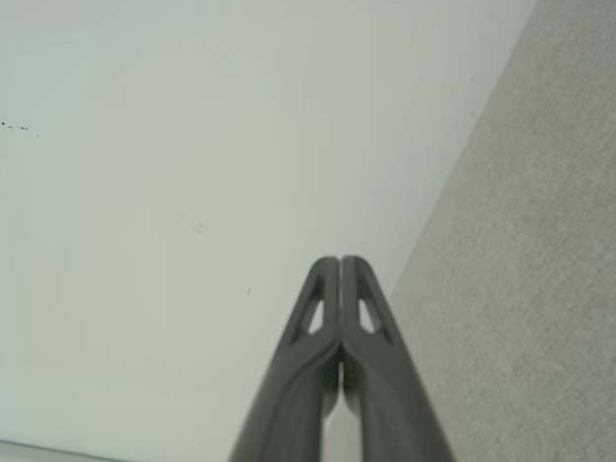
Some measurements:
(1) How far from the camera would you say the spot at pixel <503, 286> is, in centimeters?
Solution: Maybe 27.3 cm.
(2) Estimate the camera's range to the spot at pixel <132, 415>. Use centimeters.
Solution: Maybe 100.6 cm.
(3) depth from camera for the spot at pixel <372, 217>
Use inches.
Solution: 26.9 in, roughly.
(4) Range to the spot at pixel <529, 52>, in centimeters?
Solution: Its depth is about 32.6 cm.
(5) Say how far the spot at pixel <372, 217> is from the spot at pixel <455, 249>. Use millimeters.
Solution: Roughly 327 mm in a straight line.
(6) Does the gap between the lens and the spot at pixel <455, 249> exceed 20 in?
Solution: No.
